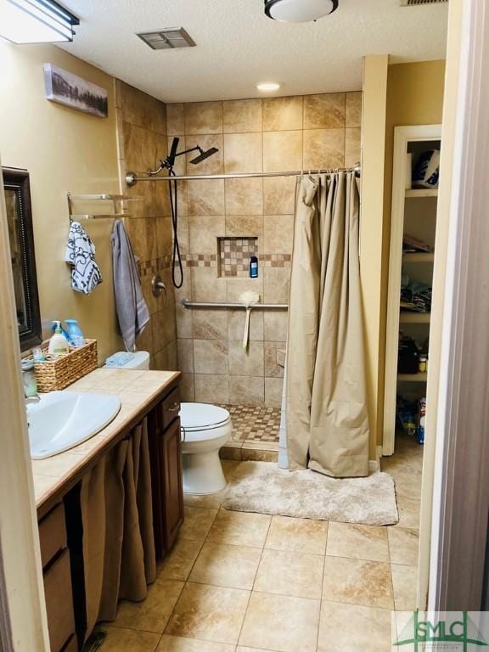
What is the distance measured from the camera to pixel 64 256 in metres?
2.65

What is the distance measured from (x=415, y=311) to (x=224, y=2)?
2.32 meters

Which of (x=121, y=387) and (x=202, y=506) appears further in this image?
(x=202, y=506)

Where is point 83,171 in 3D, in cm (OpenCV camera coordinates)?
(-84, -81, 285)

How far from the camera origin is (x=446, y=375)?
833 mm

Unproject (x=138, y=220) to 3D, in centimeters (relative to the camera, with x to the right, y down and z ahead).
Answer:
(-70, -70, 358)

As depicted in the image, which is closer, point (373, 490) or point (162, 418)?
point (162, 418)

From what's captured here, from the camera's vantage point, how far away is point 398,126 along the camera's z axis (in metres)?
3.13

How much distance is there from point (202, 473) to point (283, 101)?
8.51ft

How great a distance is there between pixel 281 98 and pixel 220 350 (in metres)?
1.93

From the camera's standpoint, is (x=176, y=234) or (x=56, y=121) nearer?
(x=56, y=121)

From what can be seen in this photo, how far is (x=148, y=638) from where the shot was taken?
2.11 meters

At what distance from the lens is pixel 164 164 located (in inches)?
144

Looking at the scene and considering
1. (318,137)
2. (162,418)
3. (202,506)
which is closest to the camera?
(162,418)

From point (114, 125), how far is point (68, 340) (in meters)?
1.38

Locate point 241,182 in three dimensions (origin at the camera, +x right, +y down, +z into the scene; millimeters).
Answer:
(-22, -1057, 4020)

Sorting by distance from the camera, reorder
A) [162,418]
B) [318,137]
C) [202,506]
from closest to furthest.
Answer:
[162,418] < [202,506] < [318,137]

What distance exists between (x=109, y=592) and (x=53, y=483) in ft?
2.51

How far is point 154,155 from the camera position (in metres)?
3.84

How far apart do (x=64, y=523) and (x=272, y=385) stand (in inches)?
106

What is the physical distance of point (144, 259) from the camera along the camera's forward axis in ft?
12.1

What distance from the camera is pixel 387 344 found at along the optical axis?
134 inches

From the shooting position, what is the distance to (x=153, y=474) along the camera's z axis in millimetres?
2432
